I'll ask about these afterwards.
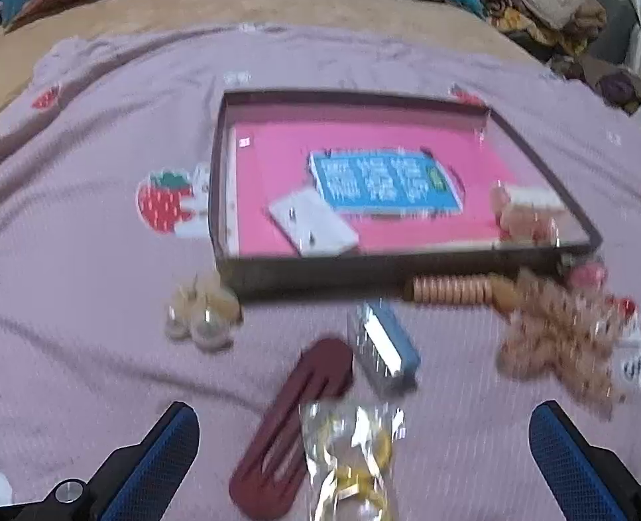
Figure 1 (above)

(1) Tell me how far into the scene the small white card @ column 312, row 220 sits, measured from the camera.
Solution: 0.289 m
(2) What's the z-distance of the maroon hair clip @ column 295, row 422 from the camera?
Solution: 0.201 m
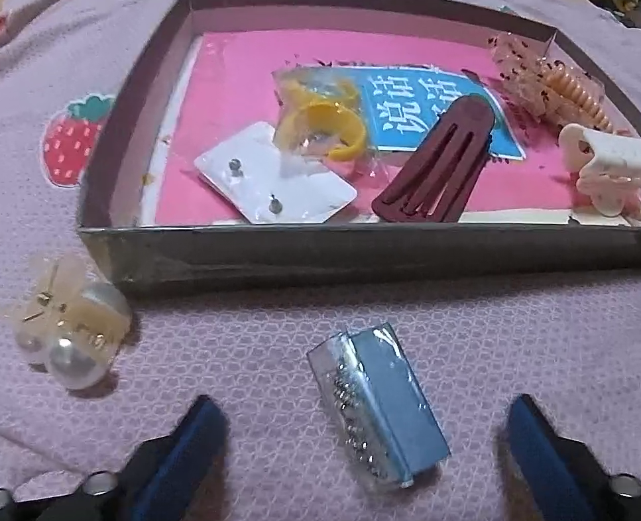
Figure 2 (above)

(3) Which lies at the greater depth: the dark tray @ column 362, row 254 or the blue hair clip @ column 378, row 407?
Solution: the dark tray
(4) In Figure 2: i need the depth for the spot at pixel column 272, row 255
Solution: 0.125 m
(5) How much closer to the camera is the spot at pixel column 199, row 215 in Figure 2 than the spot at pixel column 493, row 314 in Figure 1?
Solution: 0.100 m
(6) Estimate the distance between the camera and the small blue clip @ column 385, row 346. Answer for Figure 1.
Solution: 0.209 m
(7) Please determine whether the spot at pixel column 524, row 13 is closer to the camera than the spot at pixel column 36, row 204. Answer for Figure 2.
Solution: no
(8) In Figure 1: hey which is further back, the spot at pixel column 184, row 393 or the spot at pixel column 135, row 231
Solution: the spot at pixel column 135, row 231
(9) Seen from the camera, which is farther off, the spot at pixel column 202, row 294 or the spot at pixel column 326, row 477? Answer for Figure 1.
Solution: the spot at pixel column 202, row 294
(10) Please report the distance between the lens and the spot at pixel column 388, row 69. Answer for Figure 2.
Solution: 0.237 m
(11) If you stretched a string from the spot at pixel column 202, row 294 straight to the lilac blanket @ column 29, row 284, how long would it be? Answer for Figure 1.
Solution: 0.141 m
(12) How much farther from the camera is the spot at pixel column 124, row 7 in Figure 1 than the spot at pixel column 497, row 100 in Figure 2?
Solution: 0.568 m
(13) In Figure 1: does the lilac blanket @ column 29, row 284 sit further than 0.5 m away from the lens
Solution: no
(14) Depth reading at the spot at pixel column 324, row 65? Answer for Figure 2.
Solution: 0.237 m
